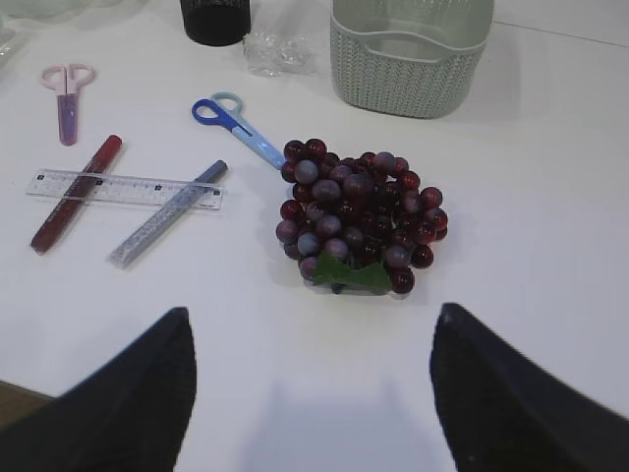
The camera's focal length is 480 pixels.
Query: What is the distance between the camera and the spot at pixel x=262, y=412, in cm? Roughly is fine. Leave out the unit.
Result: 32
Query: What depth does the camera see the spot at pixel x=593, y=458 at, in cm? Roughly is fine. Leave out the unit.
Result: 6
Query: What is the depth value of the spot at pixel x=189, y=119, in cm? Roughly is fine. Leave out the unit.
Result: 49
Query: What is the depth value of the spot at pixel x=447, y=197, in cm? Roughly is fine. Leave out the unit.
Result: 44
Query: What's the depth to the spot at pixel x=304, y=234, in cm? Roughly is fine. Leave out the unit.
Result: 35
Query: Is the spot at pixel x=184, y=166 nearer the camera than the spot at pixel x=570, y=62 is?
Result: Yes
